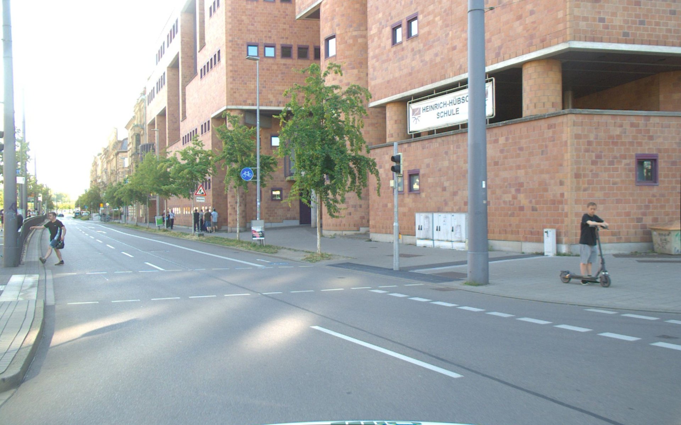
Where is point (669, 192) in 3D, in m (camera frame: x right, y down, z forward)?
(10.84, -0.55, 19.19)

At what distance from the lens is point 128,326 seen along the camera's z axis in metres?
8.54

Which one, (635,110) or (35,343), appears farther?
(635,110)

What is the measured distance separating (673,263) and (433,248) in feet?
31.5

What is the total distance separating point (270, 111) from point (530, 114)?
24.4 metres

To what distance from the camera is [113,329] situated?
8.21 m

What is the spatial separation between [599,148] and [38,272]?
58.5 ft

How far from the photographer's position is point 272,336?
25.6ft

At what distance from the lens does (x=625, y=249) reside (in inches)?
739

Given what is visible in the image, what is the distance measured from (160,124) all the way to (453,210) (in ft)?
183

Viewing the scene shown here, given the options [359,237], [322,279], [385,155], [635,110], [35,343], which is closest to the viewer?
[35,343]

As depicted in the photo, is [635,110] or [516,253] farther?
[635,110]

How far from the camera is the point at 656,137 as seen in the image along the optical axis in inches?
750

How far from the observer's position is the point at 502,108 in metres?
28.8

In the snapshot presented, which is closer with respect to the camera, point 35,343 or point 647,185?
point 35,343

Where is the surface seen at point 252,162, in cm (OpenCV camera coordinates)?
(-465, -223, 2842)

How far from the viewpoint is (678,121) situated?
19.3 meters

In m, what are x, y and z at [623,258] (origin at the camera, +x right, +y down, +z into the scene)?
(8.58, 1.45, 17.70)

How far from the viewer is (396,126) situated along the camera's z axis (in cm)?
2745

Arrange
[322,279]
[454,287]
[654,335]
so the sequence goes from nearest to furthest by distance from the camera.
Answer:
[654,335]
[454,287]
[322,279]

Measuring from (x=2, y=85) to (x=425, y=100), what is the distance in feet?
52.5

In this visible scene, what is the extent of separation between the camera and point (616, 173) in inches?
737

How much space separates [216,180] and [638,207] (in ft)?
89.6
